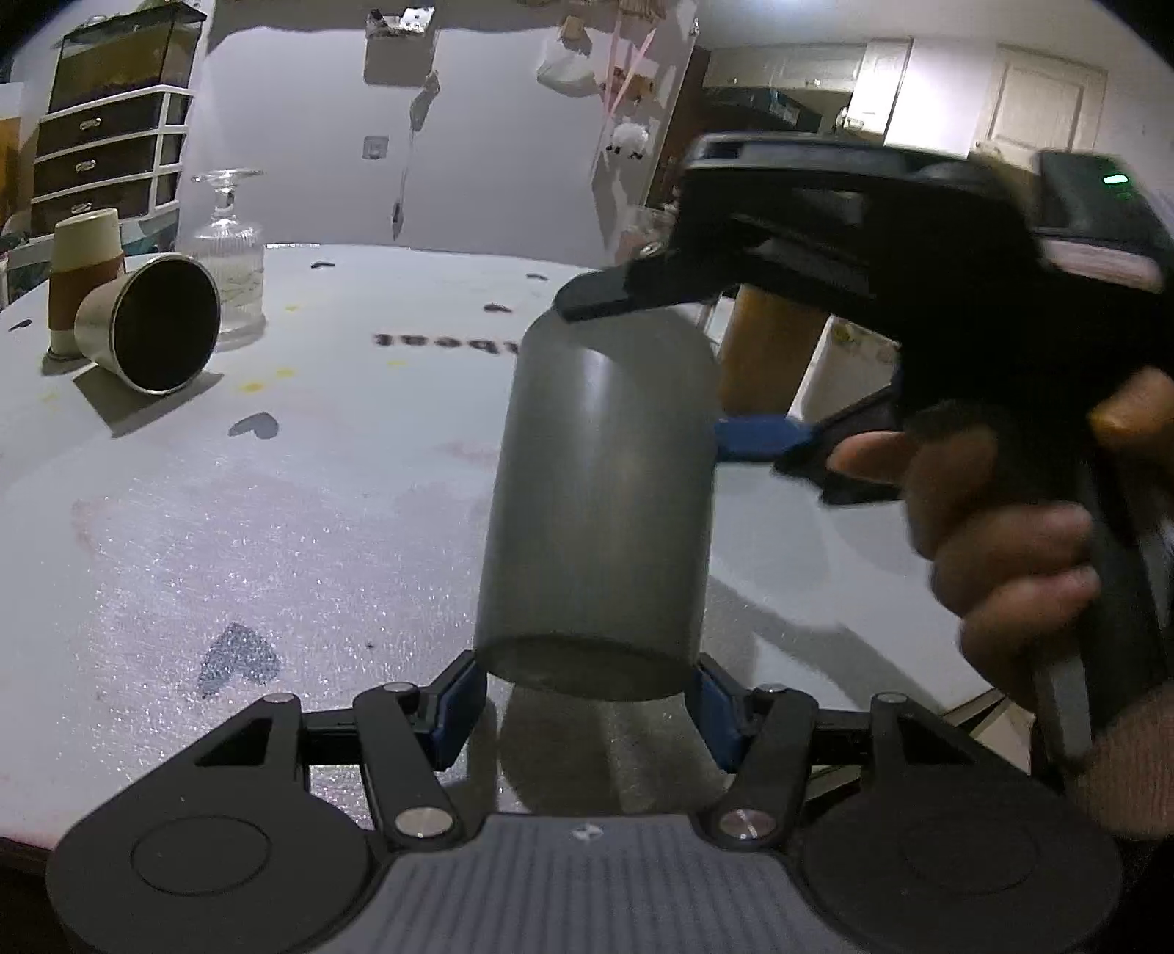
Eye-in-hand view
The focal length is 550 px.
If they were exactly equal in size, which would fill less of the frame: the tall brown tumbler or the grey cup? -> the tall brown tumbler
If a depth cutoff kept only the closer of the grey cup and the tall brown tumbler, would the grey cup be cut out? -> no
Suppose a haze effect is added that grows stronger toward the top of the picture; which of the grey cup or the tall brown tumbler looks hazier? -> the tall brown tumbler
